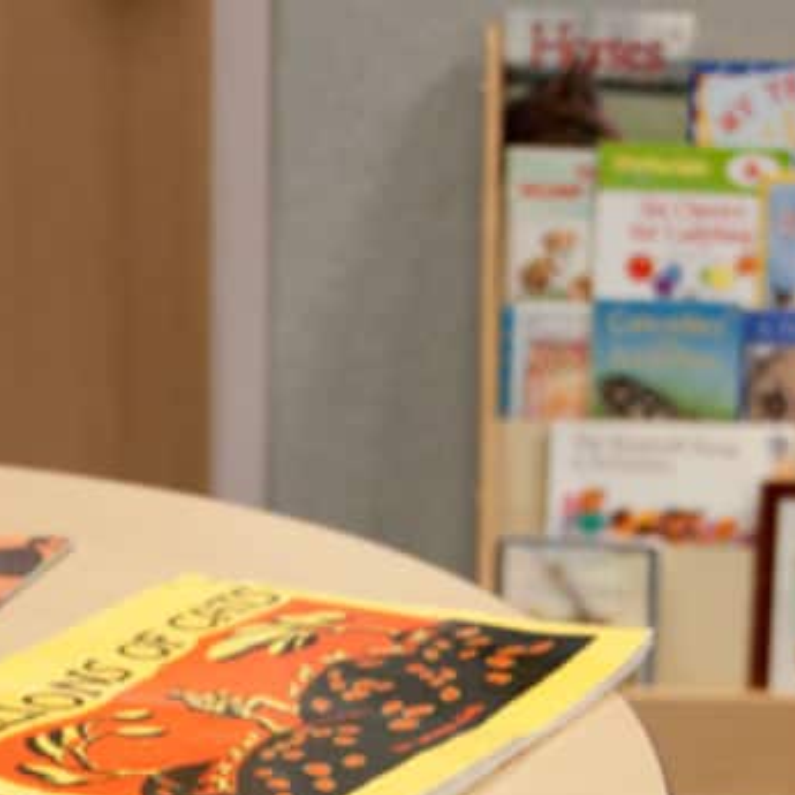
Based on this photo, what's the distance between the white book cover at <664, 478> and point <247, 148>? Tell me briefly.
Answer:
Around 0.58 meters, point to point.
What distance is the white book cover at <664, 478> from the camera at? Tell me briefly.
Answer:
About 3.29 meters from the camera.
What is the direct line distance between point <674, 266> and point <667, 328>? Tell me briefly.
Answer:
Just about 0.07 meters.
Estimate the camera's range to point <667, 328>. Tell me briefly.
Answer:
Its depth is about 3.27 meters.
